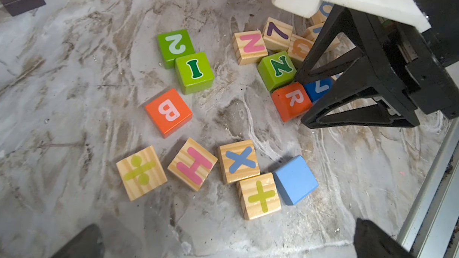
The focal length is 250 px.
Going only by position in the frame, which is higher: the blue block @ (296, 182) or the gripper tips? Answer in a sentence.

In the frame, the blue block @ (296, 182) appears higher than the gripper tips.

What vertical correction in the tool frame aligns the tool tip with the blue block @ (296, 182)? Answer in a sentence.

The gripper's vertical error to the blue block @ (296, 182), expressed in its own frame, is 7.6 cm down.

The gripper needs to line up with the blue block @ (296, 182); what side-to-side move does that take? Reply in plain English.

5.7 cm to the right to line up with the blue block @ (296, 182).

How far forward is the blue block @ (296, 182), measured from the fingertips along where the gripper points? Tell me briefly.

The blue block @ (296, 182): 10.0 cm.

